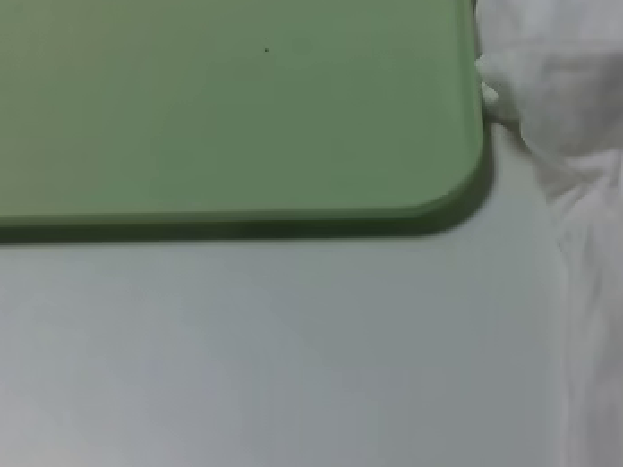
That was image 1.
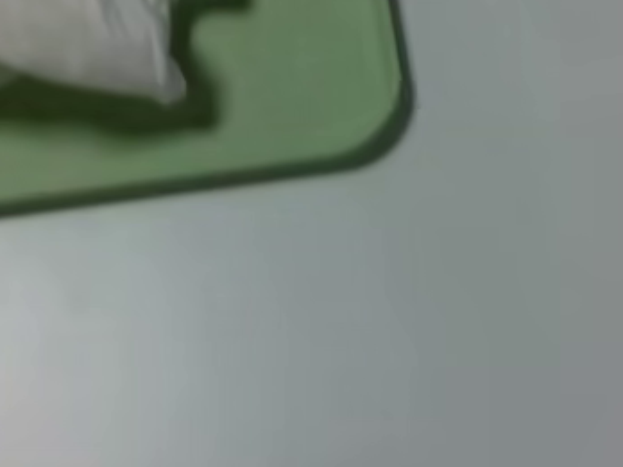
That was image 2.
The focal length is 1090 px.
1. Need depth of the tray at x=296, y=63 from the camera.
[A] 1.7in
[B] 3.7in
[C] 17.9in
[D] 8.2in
C
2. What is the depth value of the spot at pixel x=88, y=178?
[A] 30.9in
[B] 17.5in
B
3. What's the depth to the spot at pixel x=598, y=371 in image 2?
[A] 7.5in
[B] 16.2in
B
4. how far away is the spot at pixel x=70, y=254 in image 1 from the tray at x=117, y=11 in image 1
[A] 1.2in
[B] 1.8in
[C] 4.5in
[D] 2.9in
C
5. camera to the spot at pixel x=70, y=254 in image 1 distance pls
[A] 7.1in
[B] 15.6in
B
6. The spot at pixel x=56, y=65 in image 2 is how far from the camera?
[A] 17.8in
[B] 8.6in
A
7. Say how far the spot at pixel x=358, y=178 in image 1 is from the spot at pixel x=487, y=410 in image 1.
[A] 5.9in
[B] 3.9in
B
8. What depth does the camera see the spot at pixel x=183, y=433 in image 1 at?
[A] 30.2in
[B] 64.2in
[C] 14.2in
C
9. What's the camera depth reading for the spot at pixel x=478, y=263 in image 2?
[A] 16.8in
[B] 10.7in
A
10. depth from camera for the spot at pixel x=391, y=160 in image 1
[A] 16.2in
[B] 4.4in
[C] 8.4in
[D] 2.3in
A
